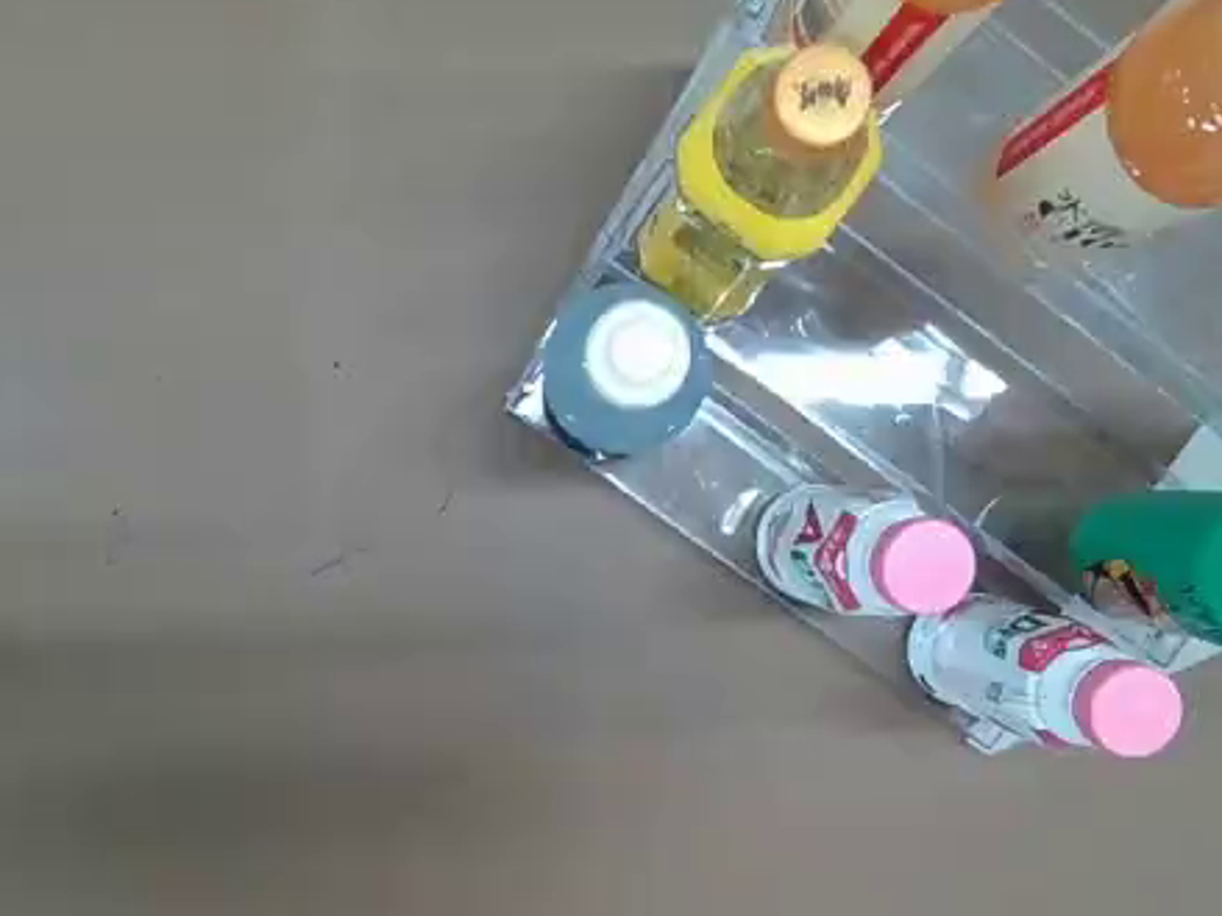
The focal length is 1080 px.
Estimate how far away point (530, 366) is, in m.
0.62
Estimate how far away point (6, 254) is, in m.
0.60
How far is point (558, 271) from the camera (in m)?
0.61
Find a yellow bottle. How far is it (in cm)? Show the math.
Location: (775, 160)
Endpoints: (692, 123), (834, 227)
Apparent size = sqrt((834 - 692)**2 + (227 - 123)**2) = 176 px
True size ~ 5.8 cm
Depth = focal length * true size / apparent size = 1080 * 5.8 / 176 = 35.6 cm
